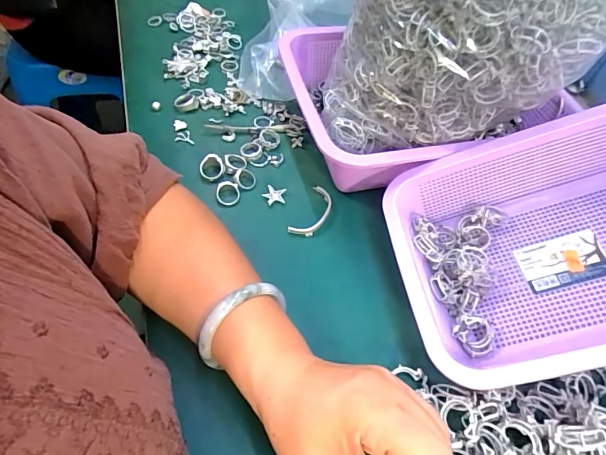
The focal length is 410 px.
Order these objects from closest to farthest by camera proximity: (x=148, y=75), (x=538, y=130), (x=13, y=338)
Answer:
(x=13, y=338)
(x=538, y=130)
(x=148, y=75)

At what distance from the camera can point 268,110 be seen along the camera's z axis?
0.490 metres

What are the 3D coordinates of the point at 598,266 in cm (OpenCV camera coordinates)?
(24.9, 3.2, 33.6)

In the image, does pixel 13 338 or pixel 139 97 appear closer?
pixel 13 338

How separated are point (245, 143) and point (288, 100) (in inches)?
3.45

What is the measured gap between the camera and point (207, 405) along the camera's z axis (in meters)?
0.308

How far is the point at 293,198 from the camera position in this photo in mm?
421

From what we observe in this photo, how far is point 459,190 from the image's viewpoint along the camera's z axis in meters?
0.379

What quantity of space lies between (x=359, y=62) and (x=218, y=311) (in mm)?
251

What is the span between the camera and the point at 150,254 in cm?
28.4

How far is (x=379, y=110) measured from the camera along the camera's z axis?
369 millimetres

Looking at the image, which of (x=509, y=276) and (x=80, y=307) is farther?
(x=509, y=276)

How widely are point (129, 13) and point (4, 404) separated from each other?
1.906 feet

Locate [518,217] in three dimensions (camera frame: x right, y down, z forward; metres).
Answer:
(0.205, -0.010, 0.381)

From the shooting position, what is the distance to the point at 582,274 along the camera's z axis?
1.109 feet

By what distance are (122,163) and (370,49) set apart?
22.4 cm

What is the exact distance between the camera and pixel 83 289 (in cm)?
22.4

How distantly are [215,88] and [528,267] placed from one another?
15.66 inches

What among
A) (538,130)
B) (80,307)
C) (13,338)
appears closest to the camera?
(13,338)

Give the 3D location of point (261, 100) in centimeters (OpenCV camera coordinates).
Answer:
(-5.1, -15.6, 49.5)

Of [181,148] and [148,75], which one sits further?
[148,75]

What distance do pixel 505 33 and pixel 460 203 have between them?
6.22 inches

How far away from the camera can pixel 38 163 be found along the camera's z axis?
217 mm
